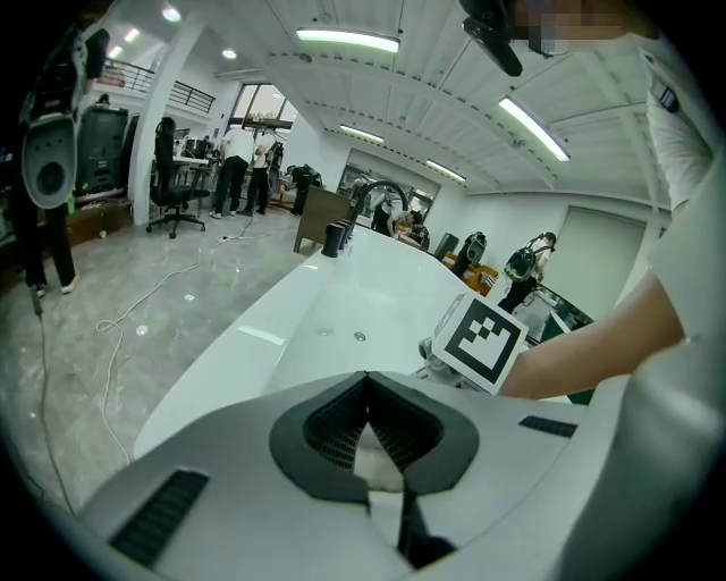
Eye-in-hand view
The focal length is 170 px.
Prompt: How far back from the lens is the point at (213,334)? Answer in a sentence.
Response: The z-distance from the camera to the point at (213,334) is 2.3 feet.

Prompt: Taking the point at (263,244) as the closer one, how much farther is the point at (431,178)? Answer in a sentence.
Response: In this image, the point at (431,178) is behind the point at (263,244) by roughly 8.1 feet.

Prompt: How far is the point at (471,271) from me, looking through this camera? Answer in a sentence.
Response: The point at (471,271) lies at roughly 11.2 feet from the camera.

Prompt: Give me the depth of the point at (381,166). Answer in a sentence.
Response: The camera sees the point at (381,166) at a depth of 13.5 feet.

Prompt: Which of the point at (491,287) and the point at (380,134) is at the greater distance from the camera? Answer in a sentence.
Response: Of the point at (491,287) and the point at (380,134), the more remote from the camera is the point at (380,134).

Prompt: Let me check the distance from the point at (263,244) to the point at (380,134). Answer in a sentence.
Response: The segment joining the point at (263,244) and the point at (380,134) has a length of 14.0 feet.

